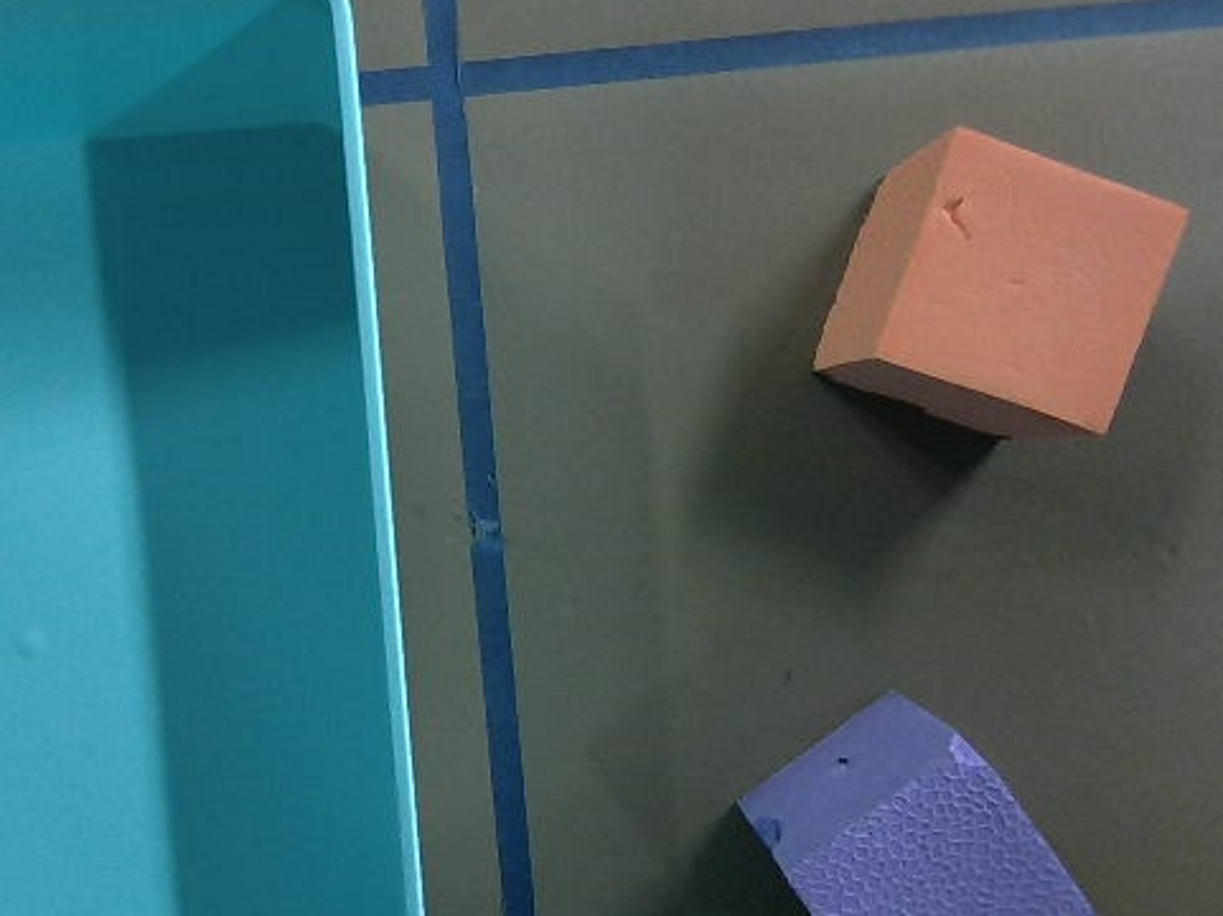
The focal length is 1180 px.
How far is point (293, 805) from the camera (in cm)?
36.9
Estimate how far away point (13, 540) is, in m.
0.364
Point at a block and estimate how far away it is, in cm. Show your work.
Pixel: (1008, 270)
Edges: (856, 238), (1141, 341)
Apparent size = √((1141 - 856)² + (341 - 238)²) = 303 px
Actual size ≈ 8.0 cm
Distance = focal length × actual size / apparent size = 1180 × 8.0 / 303 = 31.2 cm
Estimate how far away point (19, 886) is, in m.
0.372
